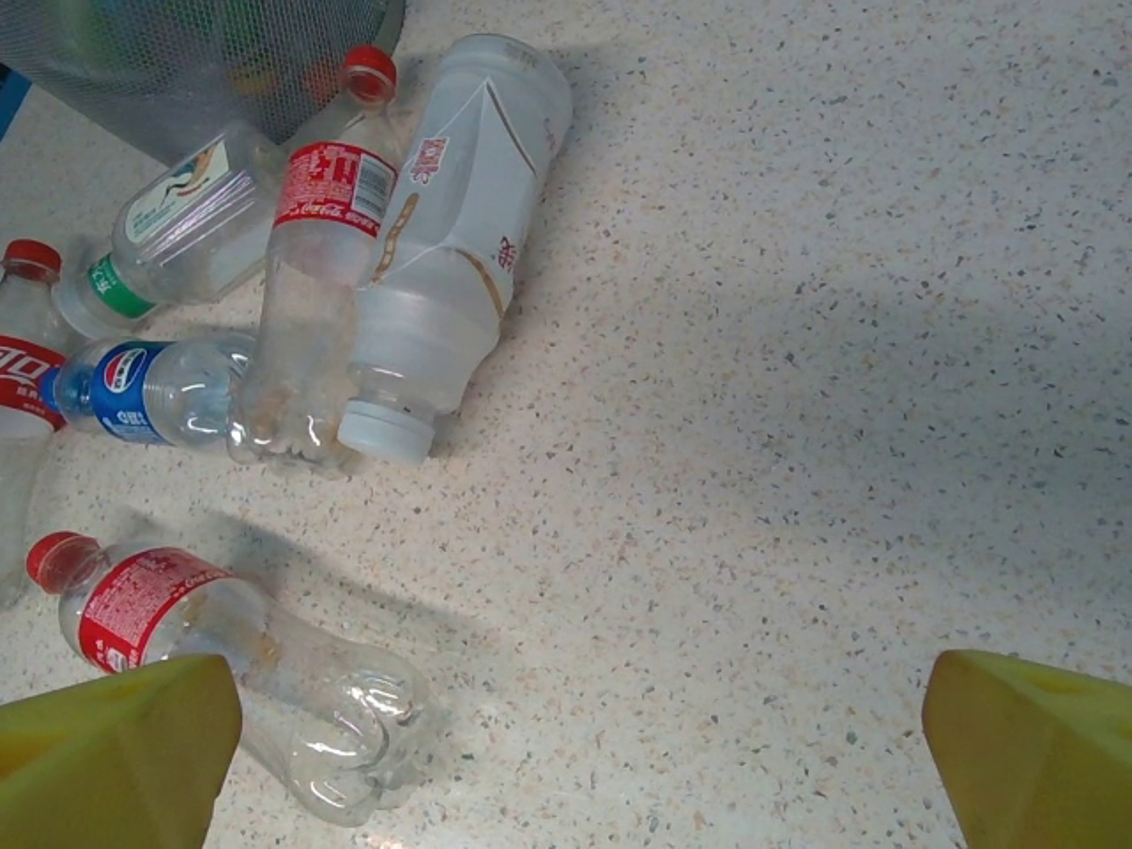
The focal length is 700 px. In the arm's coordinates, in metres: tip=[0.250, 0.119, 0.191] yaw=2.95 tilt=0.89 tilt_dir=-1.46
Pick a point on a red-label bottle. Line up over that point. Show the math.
Red-label bottle: at (319, 248)
Spot straight below the gripper: (753, 696)
Offset right in the image ≈ -0.175 m
Offset up in the image ≈ 0.201 m
Image right, in the arm's axes = (cos(yaw), sin(yaw)) = (cos(2.95), sin(2.95)) = (-0.982, 0.190)
Image up, in the arm's axes = (-sin(yaw), cos(yaw)) = (-0.190, -0.982)
Move = offset right × image right + offset up × image up = -0.175 × (-0.982, 0.190) + 0.201 × (-0.190, -0.982) = (0.134, -0.231) m
New position = tip + move = (0.250, 0.119) + (0.134, -0.231) = (0.384, -0.112) m
Distance to move = √(0.134² + (-0.231)²) = 0.267 m
Lined up before the move (within 0.02 m)? 0.267 ≥ 0.02, so no
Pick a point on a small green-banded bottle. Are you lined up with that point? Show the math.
Small green-banded bottle: at (177, 221)
Spot straight below the gripper: (753, 696)
Offset right in the image ≈ -0.276 m
Offset up in the image ≈ 0.245 m
Image right, in the arm's axes = (cos(yaw), sin(yaw)) = (cos(2.95), sin(2.95)) = (-0.982, 0.190)
Image up, in the arm's axes = (-sin(yaw), cos(yaw)) = (-0.190, -0.982)
Move = offset right × image right + offset up × image up = -0.276 × (-0.982, 0.190) + 0.245 × (-0.190, -0.982) = (0.224, -0.293) m
New position = tip + move = (0.250, 0.119) + (0.224, -0.293) = (0.474, -0.174) m
Distance to move = √(0.224² + (-0.293)²) = 0.369 m
Lined up (within 0.02 m)? 0.369 ≥ 0.02, so no
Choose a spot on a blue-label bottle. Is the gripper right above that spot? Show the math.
Blue-label bottle: at (151, 390)
Spot straight below the gripper: (753, 696)
Offset right in the image ≈ -0.265 m
Offset up in the image ≈ 0.142 m
Image right, in the arm's axes = (cos(yaw), sin(yaw)) = (cos(2.95), sin(2.95)) = (-0.982, 0.190)
Image up, in the arm's axes = (-sin(yaw), cos(yaw)) = (-0.190, -0.982)
Move = offset right × image right + offset up × image up = -0.265 × (-0.982, 0.190) + 0.142 × (-0.190, -0.982) = (0.233, -0.190) m
New position = tip + move = (0.250, 0.119) + (0.233, -0.190) = (0.483, -0.071) m
Distance to move = √(0.233² + (-0.190)²) = 0.301 m
Lined up (within 0.02 m)? 0.301 ≥ 0.02, so no
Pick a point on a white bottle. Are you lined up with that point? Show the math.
White bottle: at (451, 230)
Spot straight below the gripper: (753, 696)
Offset right in the image ≈ -0.098 m
Offset up in the image ≈ 0.186 m
Image right, in the arm's axes = (cos(yaw), sin(yaw)) = (cos(2.95), sin(2.95)) = (-0.982, 0.190)
Image up, in the arm's axes = (-sin(yaw), cos(yaw)) = (-0.190, -0.982)
Move = offset right × image right + offset up × image up = -0.098 × (-0.982, 0.190) + 0.186 × (-0.190, -0.982) = (0.061, -0.201) m
New position = tip + move = (0.250, 0.119) + (0.061, -0.201) = (0.311, -0.082) m
Distance to move = √(0.061² + (-0.201)²) = 0.210 m
Lined up (within 0.02 m)? 0.210 ≥ 0.02, so no
